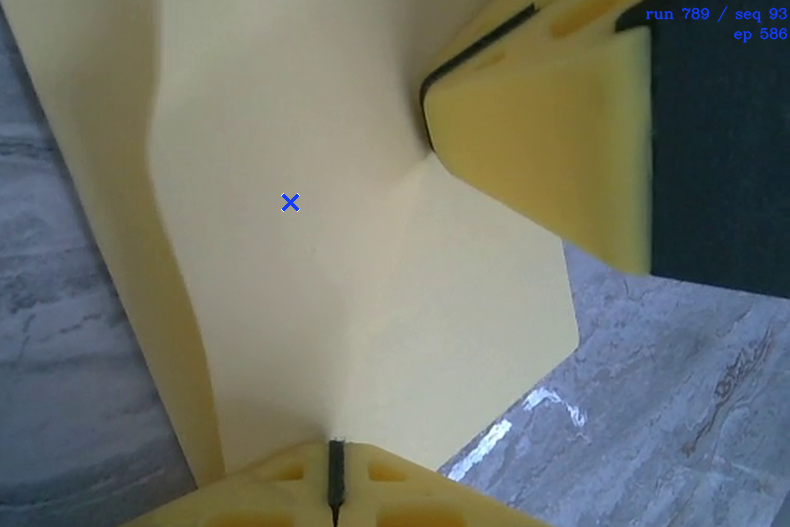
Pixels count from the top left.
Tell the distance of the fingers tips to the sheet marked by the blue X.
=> It measures 0.045 metres.
